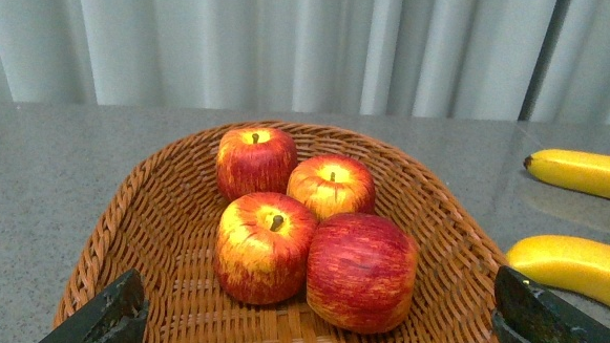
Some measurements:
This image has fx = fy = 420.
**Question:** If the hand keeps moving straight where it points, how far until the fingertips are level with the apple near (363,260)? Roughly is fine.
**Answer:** Projected onto the approach axis, the distance from the fingertips to the apple near (363,260) comes to 10 cm.

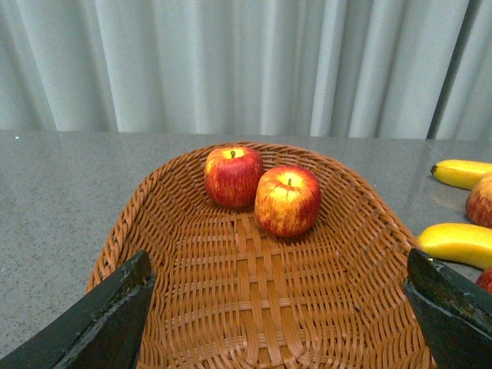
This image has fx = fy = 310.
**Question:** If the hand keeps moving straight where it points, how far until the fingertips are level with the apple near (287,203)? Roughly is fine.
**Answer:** Projected onto the approach axis, the distance from the fingertips to the apple near (287,203) comes to 16 cm.

